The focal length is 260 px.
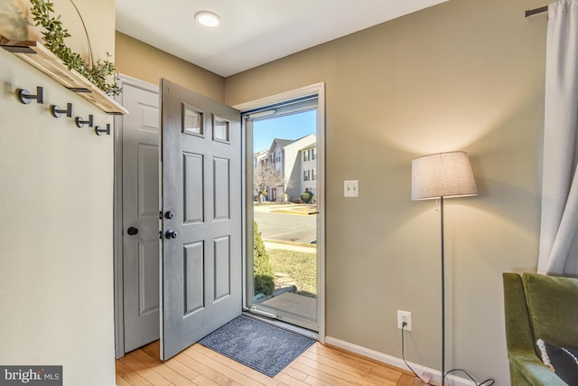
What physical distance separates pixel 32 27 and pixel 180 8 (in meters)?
0.93

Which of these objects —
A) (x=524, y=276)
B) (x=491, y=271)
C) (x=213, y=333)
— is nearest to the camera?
(x=524, y=276)

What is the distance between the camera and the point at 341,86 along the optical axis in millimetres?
2041

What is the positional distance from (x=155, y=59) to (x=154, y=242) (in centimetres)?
151

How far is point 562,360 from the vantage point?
1.07m

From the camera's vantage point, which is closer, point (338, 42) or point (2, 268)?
point (2, 268)

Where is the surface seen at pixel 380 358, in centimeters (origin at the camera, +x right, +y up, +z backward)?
(65, -117, -187)

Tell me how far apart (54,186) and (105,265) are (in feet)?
1.81

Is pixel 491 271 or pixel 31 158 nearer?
pixel 31 158

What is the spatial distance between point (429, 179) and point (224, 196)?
168 cm

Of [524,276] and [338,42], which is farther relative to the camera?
[338,42]

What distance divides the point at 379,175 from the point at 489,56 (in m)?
0.92

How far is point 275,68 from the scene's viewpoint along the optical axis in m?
2.38

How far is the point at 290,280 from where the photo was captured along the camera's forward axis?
264 centimetres

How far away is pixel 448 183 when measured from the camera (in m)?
1.37

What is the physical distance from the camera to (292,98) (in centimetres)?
232

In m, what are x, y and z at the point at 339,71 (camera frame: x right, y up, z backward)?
(0.39, 0.94, -2.05)

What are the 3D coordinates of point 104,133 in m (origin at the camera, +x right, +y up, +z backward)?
(-1.00, 0.32, -1.42)

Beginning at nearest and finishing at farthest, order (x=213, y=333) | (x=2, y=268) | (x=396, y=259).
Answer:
(x=2, y=268) < (x=396, y=259) < (x=213, y=333)

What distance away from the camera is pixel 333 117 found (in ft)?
6.81

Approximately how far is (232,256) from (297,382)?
1.18 metres

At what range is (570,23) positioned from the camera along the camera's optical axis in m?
1.31

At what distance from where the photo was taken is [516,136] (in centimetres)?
146
